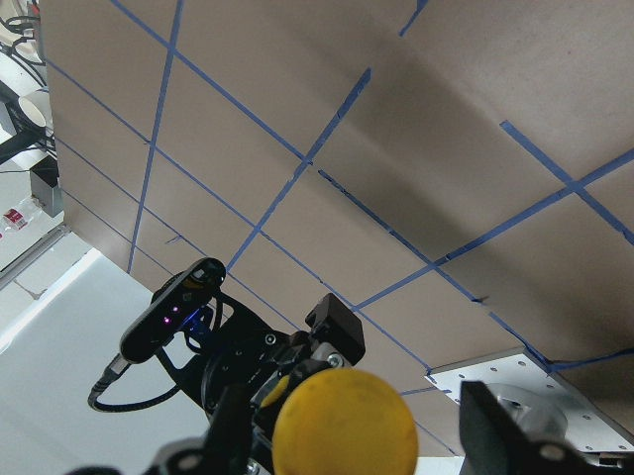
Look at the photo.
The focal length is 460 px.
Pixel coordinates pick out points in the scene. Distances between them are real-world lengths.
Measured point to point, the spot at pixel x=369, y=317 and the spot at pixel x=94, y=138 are 25.0 in apart.
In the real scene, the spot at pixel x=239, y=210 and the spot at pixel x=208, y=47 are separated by 12.0 in, point to point.
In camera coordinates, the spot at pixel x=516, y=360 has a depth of 27.2 in.
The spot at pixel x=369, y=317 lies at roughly 33.6 in from the camera.
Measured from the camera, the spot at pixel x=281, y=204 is 29.3 in away.
